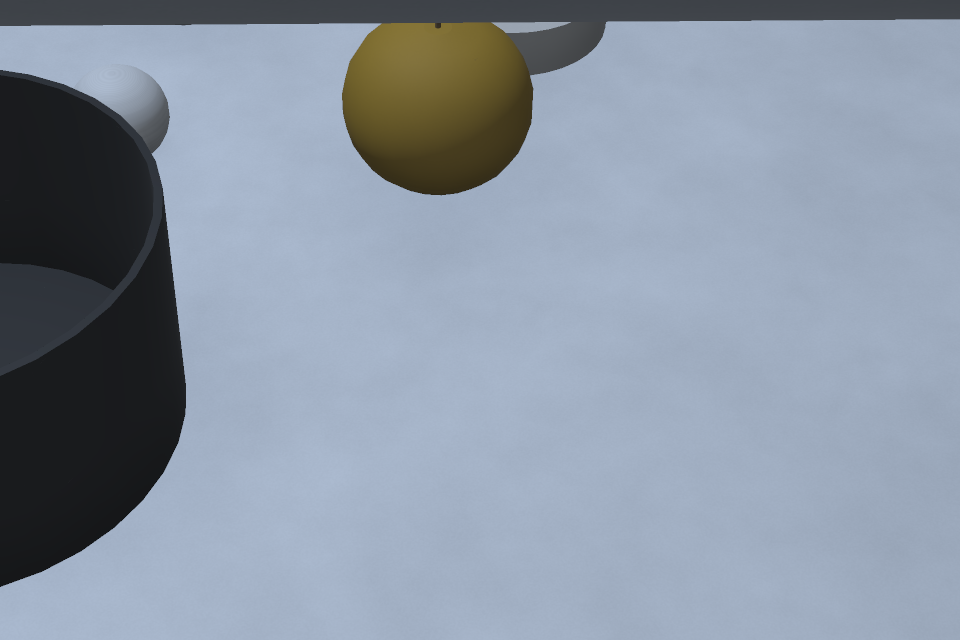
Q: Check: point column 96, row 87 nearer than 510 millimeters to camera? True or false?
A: false
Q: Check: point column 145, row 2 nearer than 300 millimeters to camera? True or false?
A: true
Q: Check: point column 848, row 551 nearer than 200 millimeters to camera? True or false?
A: false
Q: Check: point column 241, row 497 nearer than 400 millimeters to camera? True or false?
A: false
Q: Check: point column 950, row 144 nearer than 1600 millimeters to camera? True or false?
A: true
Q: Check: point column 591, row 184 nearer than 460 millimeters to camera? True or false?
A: false
